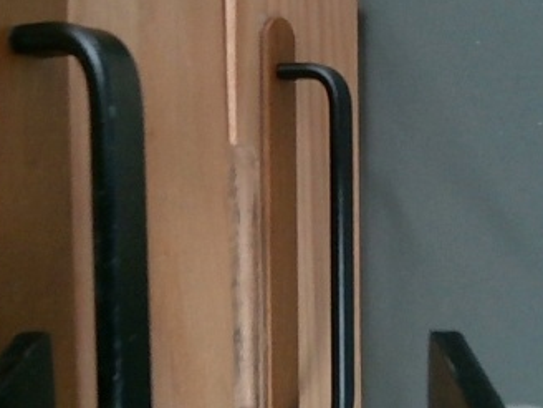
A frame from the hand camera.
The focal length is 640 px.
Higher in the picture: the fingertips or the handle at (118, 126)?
the handle at (118, 126)
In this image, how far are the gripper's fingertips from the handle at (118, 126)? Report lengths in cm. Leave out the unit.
5.9
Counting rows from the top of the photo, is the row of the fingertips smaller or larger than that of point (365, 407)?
smaller
